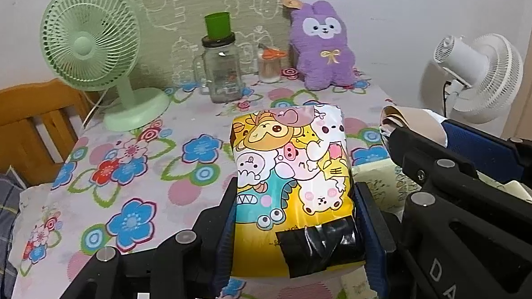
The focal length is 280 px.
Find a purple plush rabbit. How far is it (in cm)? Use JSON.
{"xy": [324, 45], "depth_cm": 60.0}
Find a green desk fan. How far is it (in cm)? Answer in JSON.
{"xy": [92, 43], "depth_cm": 36.8}
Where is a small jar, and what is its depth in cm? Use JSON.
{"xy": [270, 65], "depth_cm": 63.8}
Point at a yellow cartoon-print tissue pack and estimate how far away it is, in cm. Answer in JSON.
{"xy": [292, 178], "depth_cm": 10.4}
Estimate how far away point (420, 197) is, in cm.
7.1
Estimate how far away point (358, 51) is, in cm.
76.7
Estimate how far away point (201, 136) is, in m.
0.48
